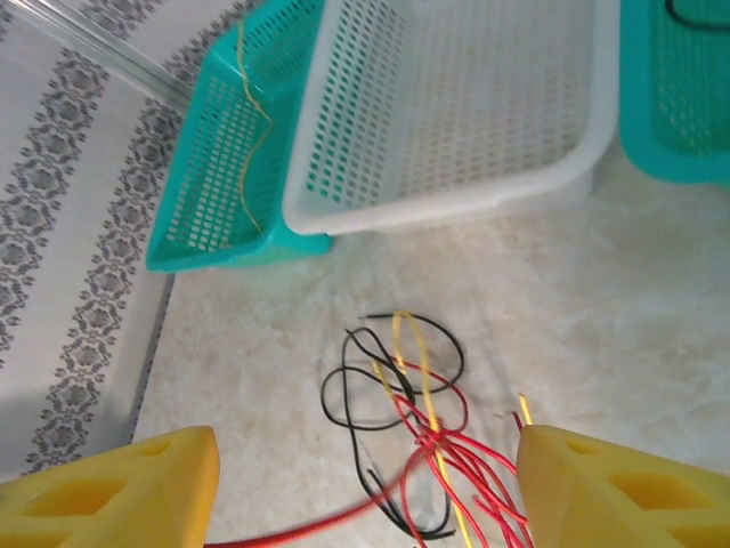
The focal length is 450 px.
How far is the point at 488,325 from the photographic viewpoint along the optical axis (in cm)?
35.1

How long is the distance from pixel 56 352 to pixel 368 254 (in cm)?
52.3

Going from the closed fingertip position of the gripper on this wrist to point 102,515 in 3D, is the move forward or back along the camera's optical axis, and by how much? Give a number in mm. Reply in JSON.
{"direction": "back", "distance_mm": 34}

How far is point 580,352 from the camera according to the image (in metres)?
0.303

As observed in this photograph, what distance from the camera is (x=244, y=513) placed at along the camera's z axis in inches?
18.17

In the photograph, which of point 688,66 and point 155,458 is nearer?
point 155,458

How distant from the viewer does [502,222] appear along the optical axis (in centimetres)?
37.1

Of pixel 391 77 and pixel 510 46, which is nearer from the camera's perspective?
pixel 510 46

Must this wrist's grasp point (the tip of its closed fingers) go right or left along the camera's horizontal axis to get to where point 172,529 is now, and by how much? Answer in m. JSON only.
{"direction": "left", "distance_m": 0.032}

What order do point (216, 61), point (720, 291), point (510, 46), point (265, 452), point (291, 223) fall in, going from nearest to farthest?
point (720, 291) < point (291, 223) < point (510, 46) < point (265, 452) < point (216, 61)

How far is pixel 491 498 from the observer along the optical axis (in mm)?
303

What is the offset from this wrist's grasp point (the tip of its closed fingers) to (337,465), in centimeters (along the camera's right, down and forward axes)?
(-2.6, 13.3, 31.1)

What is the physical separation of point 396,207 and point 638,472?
0.248 meters

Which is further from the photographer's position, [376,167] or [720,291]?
[376,167]

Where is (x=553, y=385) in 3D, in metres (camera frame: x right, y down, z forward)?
(0.129, 0.073, 0.307)

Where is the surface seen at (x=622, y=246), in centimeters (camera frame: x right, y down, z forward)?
(17.6, -2.2, 30.5)

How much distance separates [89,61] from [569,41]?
2.392 feet

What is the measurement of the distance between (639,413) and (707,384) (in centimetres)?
4.0

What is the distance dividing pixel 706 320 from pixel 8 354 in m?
0.787

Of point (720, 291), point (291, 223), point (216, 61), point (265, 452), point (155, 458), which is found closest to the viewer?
point (155, 458)

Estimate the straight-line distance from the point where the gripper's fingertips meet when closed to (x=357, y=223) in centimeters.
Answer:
24.5

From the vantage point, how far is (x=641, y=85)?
22.2cm

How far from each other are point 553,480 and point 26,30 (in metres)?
0.886

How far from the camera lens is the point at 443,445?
1.067 ft

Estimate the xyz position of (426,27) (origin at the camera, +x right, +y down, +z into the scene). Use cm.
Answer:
(6.7, -27.8, 49.3)

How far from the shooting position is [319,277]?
1.630 feet

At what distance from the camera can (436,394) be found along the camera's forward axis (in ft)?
1.189
